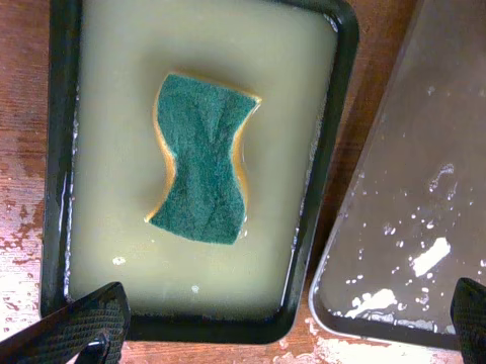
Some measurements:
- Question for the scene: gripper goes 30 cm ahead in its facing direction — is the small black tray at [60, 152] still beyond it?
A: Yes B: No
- B
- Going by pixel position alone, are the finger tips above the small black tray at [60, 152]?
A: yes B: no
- B
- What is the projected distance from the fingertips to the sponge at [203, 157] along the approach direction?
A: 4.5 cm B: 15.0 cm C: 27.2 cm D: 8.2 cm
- B
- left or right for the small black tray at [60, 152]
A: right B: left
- B
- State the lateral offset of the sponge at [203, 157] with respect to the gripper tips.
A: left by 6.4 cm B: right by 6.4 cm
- A
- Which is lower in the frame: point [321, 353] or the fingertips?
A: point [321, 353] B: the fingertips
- A
